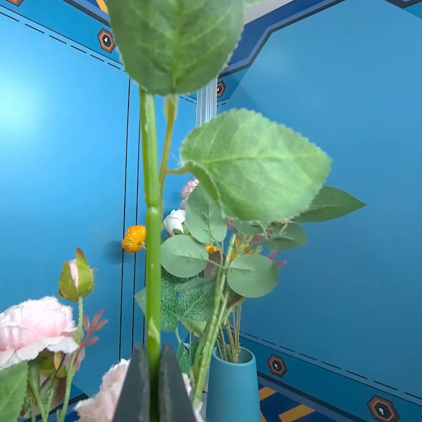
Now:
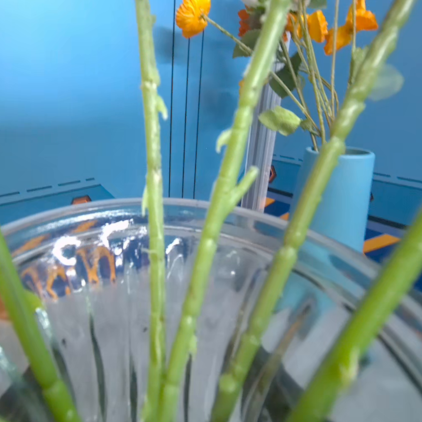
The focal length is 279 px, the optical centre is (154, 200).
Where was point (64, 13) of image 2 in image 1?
[41, 249]
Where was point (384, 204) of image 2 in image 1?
[296, 374]
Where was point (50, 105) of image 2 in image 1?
hidden
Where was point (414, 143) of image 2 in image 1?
[303, 326]
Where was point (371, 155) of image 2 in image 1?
[252, 360]
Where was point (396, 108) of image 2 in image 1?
[287, 297]
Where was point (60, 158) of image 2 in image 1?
hidden
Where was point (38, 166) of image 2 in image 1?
hidden
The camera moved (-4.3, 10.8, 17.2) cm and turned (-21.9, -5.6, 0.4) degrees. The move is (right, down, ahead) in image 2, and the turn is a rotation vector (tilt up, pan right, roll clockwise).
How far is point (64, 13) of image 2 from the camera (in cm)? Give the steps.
Match in image 1: (41, 249)
Lens distortion: small, but non-square pixels can throw off triangulation
Estimated depth ≈ 36.0 cm
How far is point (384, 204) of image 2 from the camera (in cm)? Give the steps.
Match in image 1: (296, 374)
Lens distortion: small, but non-square pixels can throw off triangulation
Estimated depth ≈ 52.4 cm
